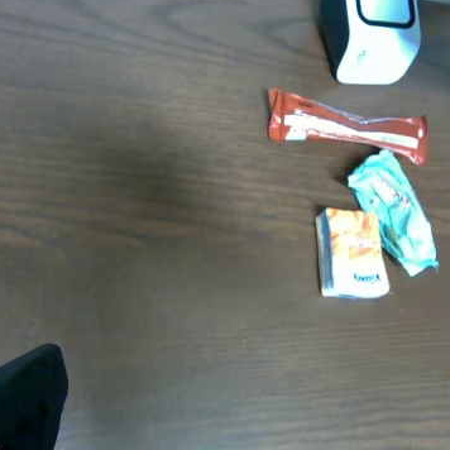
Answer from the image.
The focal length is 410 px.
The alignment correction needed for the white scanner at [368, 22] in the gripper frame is 10.5 cm to the right and 7.3 cm up.
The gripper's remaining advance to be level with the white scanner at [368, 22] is 37.9 cm.
